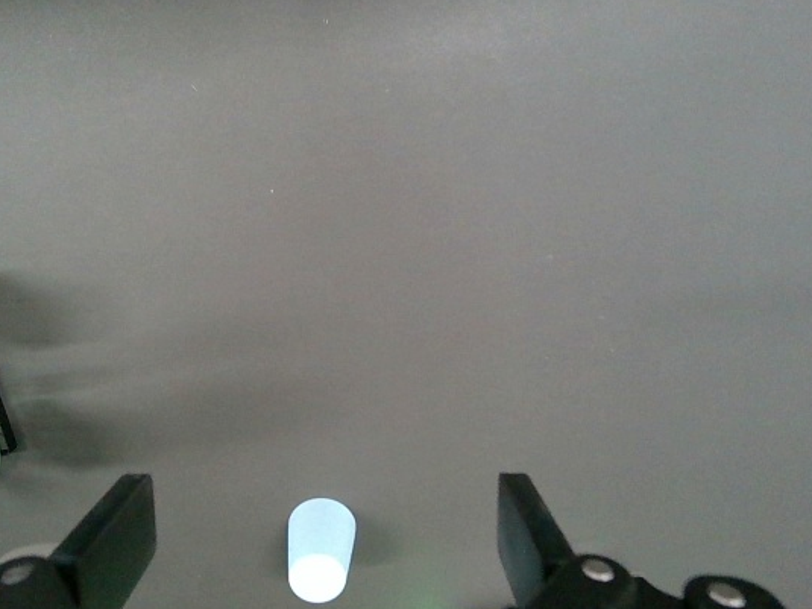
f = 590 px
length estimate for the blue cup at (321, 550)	0.11 m
